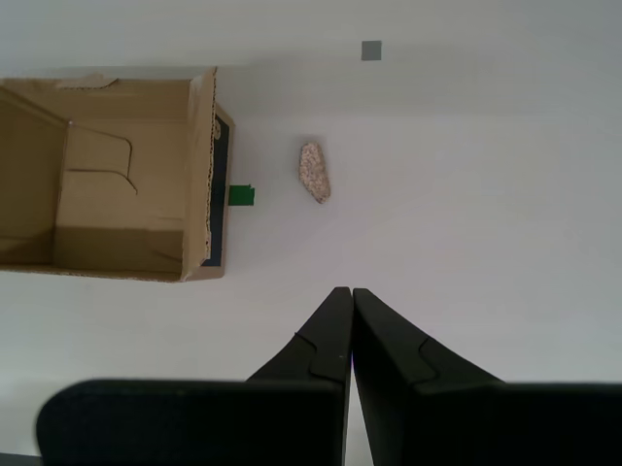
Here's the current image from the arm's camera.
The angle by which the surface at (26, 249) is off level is 86 degrees.
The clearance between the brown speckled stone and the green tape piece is 0.063 m.
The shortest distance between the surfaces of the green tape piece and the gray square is 0.202 m.
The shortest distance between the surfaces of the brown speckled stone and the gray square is 0.120 m.
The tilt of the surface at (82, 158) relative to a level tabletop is 2 degrees.
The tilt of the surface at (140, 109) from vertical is 3 degrees.
